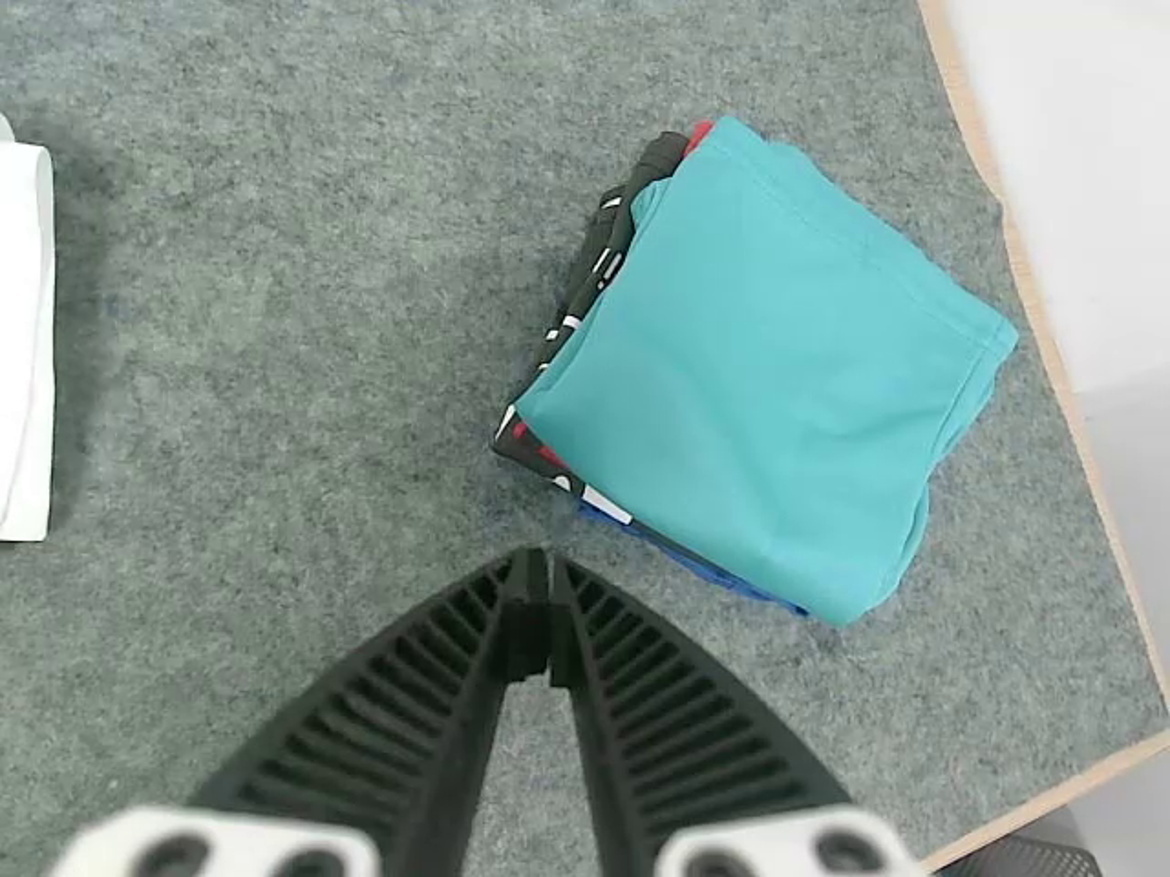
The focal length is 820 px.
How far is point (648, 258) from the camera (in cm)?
30.4
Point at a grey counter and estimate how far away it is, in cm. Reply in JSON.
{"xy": [276, 183], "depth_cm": 32.6}
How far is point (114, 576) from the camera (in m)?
0.276
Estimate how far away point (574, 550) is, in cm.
33.8
